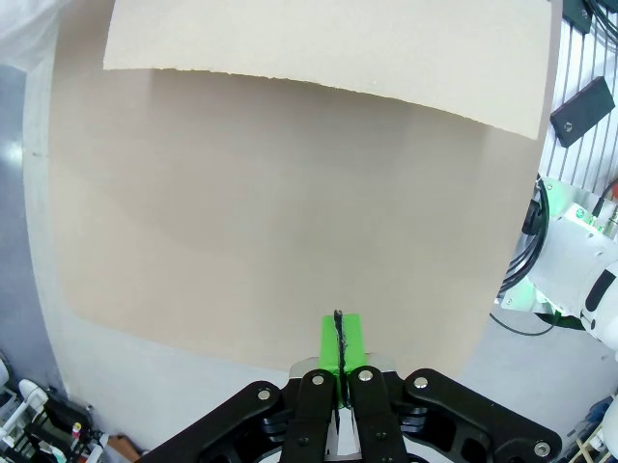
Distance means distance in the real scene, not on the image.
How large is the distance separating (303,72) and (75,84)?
0.317 metres

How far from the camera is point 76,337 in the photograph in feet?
5.281

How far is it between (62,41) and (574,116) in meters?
0.742

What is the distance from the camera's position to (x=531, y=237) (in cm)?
46.9

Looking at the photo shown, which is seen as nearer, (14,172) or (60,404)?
(14,172)

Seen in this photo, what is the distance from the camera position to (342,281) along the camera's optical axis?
1.289 feet

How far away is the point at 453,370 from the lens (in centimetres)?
43.3

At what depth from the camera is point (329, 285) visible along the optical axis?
0.396 m

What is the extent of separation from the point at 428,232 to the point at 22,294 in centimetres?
221.1

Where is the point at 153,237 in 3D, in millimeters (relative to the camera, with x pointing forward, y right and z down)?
(390, -183, 4)

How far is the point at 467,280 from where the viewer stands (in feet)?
1.260

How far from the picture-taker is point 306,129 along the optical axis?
338 mm

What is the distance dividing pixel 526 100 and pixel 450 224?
18.7 centimetres

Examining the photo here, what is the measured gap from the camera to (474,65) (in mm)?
190

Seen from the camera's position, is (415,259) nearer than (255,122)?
No

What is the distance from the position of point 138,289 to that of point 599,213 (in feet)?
2.332

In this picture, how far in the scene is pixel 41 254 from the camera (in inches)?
57.17

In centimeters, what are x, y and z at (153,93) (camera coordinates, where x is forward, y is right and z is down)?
(33.1, -16.6, -15.3)

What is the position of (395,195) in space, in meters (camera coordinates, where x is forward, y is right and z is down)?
(0.355, 0.093, -0.041)

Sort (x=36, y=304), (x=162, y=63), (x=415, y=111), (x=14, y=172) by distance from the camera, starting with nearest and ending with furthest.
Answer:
1. (x=162, y=63)
2. (x=415, y=111)
3. (x=14, y=172)
4. (x=36, y=304)

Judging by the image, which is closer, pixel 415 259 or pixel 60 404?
pixel 415 259

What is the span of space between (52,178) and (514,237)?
585 mm

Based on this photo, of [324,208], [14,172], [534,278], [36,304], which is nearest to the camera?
[324,208]
